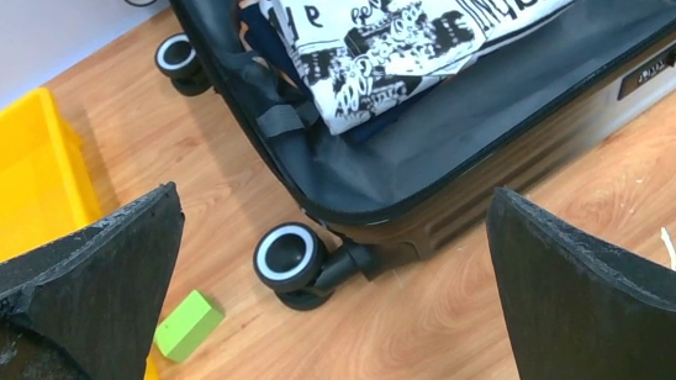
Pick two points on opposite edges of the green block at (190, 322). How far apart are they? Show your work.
True size ≈ 5.3 cm
Edge pixels: (161, 353), (209, 303)
Size in pixels = √((209 - 161)² + (353 - 303)²) = 69 px
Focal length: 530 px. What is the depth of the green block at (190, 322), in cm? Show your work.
Distance from the camera = focal length · true size / size in pixels = 530 · 5.3 / 69 = 40.7 cm
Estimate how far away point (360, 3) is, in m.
0.463
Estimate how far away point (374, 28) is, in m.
0.437
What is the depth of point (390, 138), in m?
0.455
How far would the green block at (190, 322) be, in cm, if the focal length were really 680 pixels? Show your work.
Distance from the camera = focal length · true size / size in pixels = 680 · 5.3 / 69 = 52.2 cm
